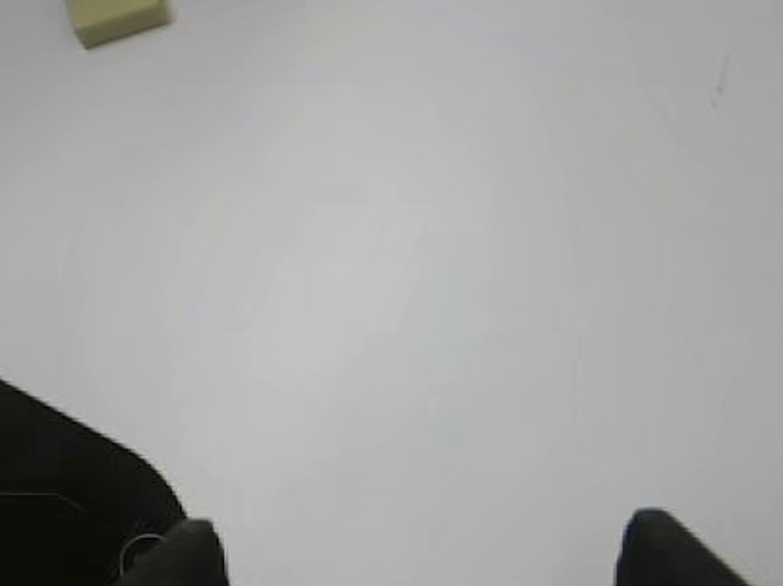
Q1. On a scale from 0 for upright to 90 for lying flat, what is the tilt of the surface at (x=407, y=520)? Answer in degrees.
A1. Approximately 90°.

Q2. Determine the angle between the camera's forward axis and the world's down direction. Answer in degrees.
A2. Approximately 20°.

